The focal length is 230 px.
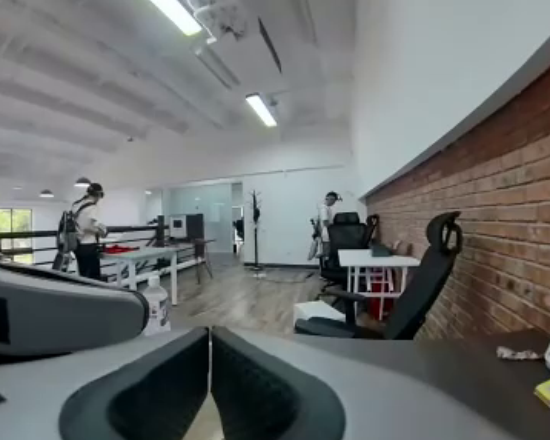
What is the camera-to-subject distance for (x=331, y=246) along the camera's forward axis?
10.578 feet

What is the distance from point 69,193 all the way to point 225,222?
4.014 metres

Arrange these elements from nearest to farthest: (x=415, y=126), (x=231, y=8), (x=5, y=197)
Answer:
1. (x=415, y=126)
2. (x=231, y=8)
3. (x=5, y=197)

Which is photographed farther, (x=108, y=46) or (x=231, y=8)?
(x=108, y=46)

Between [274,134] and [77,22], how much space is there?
4.282m

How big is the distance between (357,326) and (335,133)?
4.389 metres

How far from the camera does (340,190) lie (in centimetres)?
488.5

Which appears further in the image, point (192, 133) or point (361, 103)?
point (192, 133)

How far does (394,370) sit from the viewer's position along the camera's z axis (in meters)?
0.488

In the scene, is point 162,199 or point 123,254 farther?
point 162,199

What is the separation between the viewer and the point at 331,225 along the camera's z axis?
3296mm

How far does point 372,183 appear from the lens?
2968 millimetres

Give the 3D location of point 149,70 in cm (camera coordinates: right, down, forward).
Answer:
(-181.9, -237.1, 282.7)

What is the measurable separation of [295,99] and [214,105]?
1702 mm

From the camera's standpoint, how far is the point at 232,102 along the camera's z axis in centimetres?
434.3

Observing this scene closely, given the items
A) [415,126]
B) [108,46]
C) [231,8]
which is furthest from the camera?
[108,46]

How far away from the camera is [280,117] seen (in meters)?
4.765

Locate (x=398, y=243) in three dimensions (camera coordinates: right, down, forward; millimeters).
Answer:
(1073, 204, 1992)

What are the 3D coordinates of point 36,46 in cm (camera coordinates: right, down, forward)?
(-306.9, -245.1, 158.1)

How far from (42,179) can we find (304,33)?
634.9 cm

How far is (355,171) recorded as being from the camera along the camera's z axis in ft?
15.367

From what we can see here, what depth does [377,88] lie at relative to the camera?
201.7cm

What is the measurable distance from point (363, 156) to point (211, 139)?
367.6 centimetres
